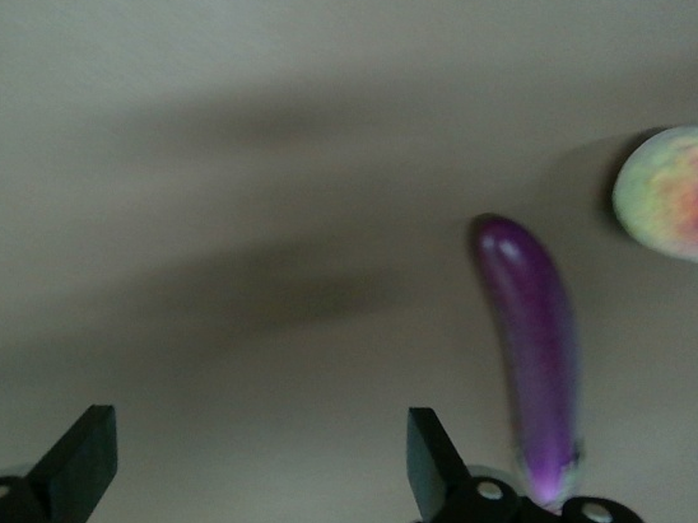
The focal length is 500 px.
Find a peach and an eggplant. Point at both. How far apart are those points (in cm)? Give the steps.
Peach: at (662, 194), depth ≈ 25.8 cm
Eggplant: at (533, 354), depth ≈ 29.9 cm
Offset in the image plane ≈ 10.7 cm
Depth offset = 29.9 - 25.8 = 4.1 cm
Distance = sqrt(offset in the image plane^2 + depth offset^2) = sqrt(10.7^2 + 4.1^2) = 11.5 cm
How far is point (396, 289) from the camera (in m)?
0.304
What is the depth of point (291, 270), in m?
0.292
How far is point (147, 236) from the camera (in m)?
0.275
